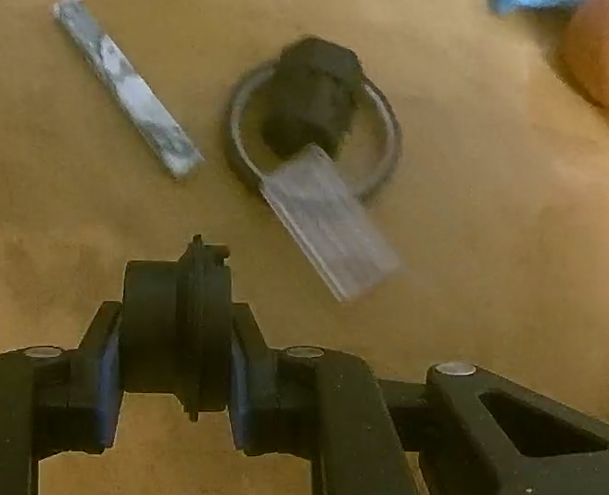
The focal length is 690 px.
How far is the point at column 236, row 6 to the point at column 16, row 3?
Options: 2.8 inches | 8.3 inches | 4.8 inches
4.8 inches
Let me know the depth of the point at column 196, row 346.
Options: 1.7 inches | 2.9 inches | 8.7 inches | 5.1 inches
5.1 inches
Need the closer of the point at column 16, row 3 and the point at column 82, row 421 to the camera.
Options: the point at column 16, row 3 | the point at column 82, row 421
the point at column 82, row 421
